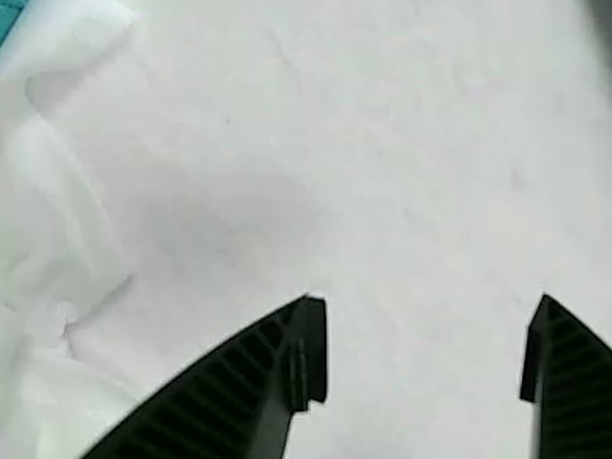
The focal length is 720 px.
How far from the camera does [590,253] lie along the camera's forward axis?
0.626 ft

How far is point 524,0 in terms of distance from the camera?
0.592 feet

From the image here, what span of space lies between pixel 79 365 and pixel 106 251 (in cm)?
3.6

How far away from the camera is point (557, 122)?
185mm

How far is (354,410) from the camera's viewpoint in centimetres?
21.2

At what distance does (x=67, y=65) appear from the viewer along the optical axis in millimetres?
200

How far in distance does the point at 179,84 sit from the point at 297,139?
0.04 meters

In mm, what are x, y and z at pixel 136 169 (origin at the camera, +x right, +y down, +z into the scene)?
(-48, -17, 207)

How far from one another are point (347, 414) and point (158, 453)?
126mm

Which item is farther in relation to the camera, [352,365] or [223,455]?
[352,365]

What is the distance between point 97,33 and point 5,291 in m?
0.08

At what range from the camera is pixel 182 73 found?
19.9 cm

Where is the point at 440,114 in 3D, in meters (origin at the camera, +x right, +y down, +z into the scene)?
(0.036, -0.031, 0.190)

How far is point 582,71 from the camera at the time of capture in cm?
18.1

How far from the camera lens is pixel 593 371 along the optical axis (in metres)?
0.11

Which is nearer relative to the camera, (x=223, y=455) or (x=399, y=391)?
(x=223, y=455)

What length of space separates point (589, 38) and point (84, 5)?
134mm

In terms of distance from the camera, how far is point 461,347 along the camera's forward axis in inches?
7.97

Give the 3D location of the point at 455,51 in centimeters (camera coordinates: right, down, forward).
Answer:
(3.9, -4.7, 18.5)

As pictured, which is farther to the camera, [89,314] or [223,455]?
[89,314]

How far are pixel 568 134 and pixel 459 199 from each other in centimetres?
3.3
